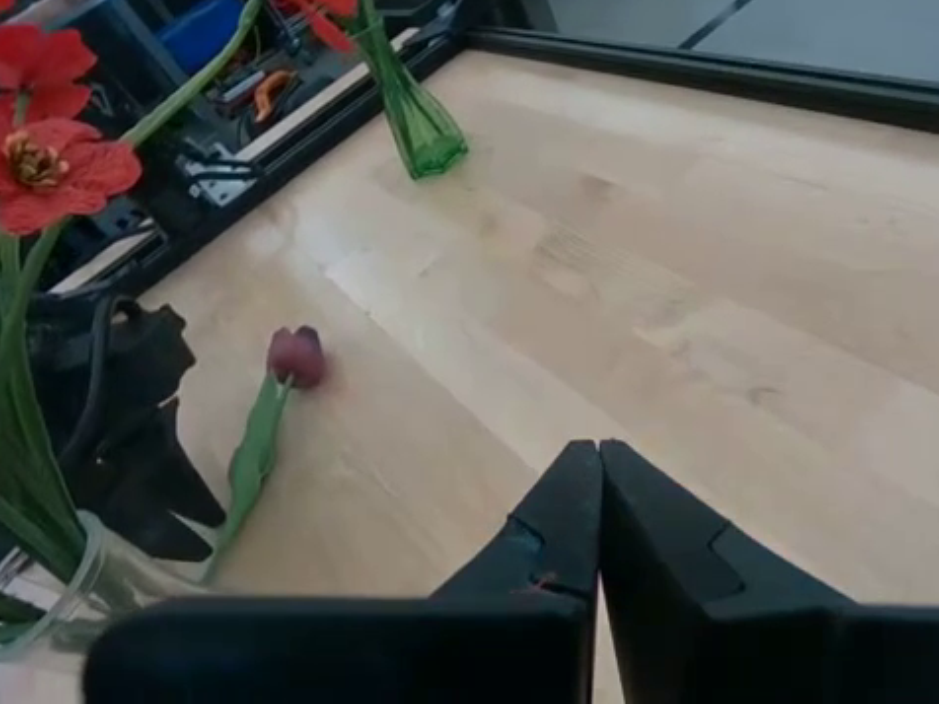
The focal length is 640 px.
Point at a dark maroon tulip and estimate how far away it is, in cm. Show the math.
Pixel: (294, 355)
Endpoints: (269, 356), (326, 356)
Size in pixels = 326 - 269 = 57 px
Physical size ≈ 3.7 cm
Depth = focal length * physical size / size in pixels = 640 * 3.7 / 57 = 41.5 cm
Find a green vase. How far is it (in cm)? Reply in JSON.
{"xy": [431, 142], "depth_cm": 55.7}
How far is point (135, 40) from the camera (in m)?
2.669
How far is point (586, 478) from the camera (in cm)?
8.7
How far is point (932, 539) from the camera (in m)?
0.234
